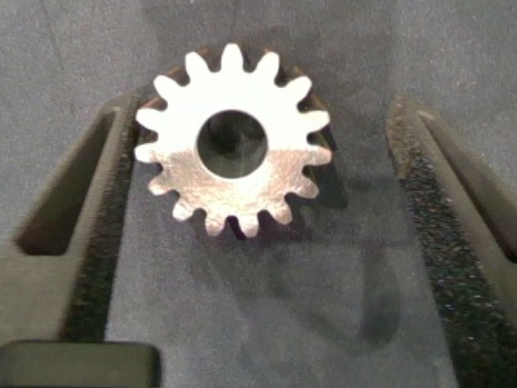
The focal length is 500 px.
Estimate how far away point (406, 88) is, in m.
0.126
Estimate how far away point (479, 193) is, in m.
0.092
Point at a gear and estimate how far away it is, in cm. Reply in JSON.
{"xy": [233, 150], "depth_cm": 12.9}
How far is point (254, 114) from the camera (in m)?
0.112
